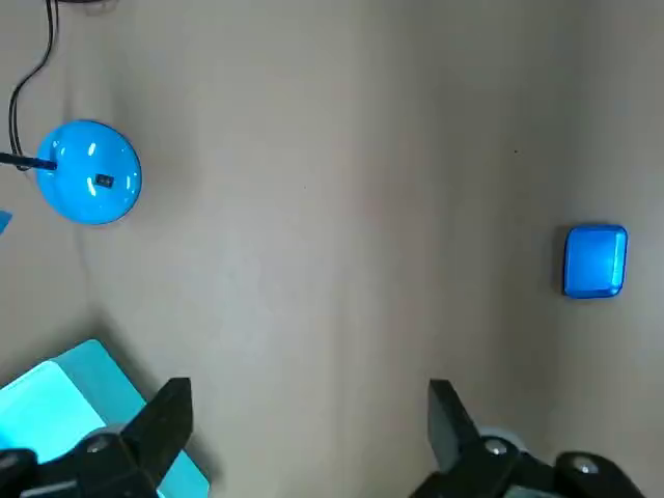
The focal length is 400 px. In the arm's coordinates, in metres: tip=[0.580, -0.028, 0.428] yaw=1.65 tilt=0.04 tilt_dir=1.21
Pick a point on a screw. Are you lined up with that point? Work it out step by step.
Screw: at (582, 464)
Where the gripper would land: (321, 246)
Error right in the picture ≈ 0.062 m
Error up in the picture ≈ 0.013 m (as if seen from straight overhead; perspective puts the point's pixel below the landing spot)
Picture right, in the arm's axes = (cos(yaw), sin(yaw)) = (cos(1.65), sin(1.65)) = (-0.079, 0.997)
Picture up, in the arm's axes = (-sin(yaw), cos(yaw)) = (-0.997, -0.079)
Move = error right × picture right + error up × picture up = 0.062 × (-0.079, 0.997) + 0.013 × (-0.997, -0.079) = (-0.018, 0.061) m
Target = tip + move = (0.580, -0.028) + (-0.018, 0.061) = (0.562, 0.033) m
Length of the move = √((-0.018)² + 0.061²) = 0.064 m
Lined up (within 0.02 m)? 0.064 ≥ 0.02, so no
